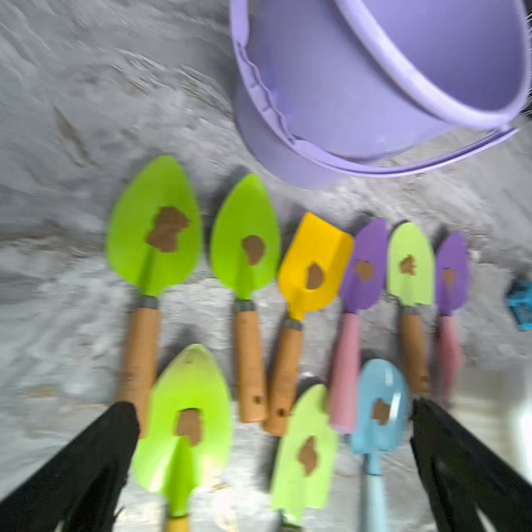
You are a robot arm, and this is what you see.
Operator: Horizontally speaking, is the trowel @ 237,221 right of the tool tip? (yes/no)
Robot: No
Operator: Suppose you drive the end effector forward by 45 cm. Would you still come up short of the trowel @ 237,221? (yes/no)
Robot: No
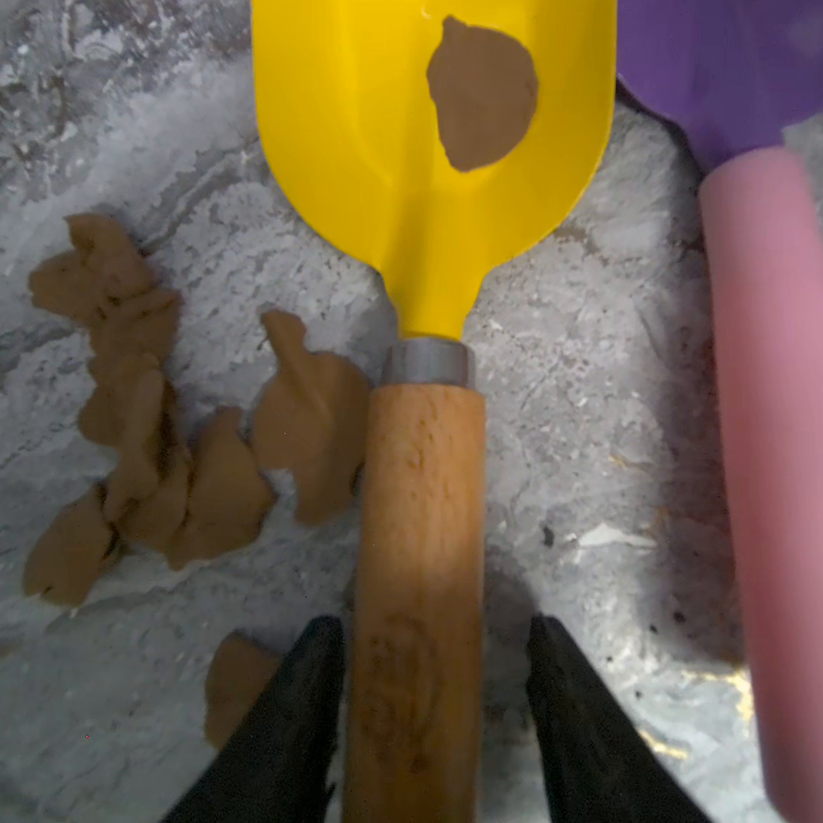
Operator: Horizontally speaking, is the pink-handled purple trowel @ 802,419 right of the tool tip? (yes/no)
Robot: Yes
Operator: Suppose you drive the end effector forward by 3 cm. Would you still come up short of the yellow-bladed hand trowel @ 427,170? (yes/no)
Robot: Yes
